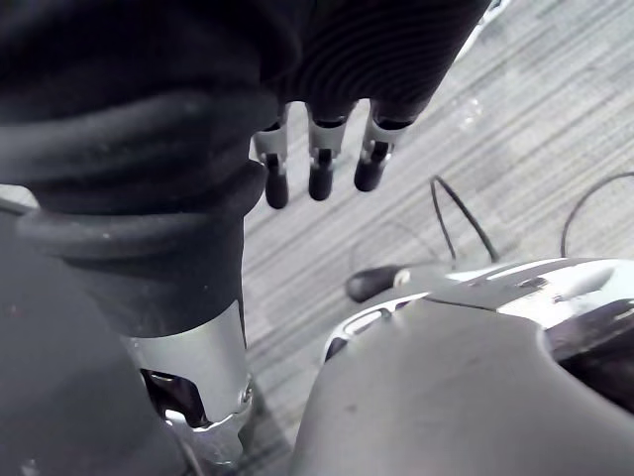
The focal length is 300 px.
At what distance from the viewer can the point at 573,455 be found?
7.5cm

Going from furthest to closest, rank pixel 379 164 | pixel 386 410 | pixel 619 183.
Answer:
pixel 619 183 → pixel 379 164 → pixel 386 410

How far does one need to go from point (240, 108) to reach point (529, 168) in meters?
0.657

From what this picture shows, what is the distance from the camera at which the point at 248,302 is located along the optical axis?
651mm

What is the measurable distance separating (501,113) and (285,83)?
66.2 centimetres

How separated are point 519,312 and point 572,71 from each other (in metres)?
0.668

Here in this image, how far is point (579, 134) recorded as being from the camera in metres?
0.533

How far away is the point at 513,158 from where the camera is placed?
0.557 m

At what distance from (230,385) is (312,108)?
0.291ft

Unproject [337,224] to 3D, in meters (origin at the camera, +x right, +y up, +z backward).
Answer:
(0.060, 0.049, -0.627)

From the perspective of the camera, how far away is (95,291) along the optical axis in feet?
0.213

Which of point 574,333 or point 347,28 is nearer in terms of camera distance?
point 347,28

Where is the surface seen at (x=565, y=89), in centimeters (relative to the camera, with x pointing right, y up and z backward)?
(47.5, 29.3, -55.0)

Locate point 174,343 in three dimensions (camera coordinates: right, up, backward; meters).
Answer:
(-0.033, -0.024, -0.074)

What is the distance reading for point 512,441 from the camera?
8.2 centimetres

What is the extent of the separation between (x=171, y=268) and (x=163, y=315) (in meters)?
0.014

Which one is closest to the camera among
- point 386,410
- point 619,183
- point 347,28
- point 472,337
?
point 347,28

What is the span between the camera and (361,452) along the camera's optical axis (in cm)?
9.4

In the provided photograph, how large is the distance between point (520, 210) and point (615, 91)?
275mm

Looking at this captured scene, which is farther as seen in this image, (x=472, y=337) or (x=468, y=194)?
(x=468, y=194)

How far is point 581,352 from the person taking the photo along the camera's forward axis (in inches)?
5.11

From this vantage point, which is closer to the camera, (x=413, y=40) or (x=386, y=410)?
(x=413, y=40)

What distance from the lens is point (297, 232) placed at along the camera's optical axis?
2.125 ft
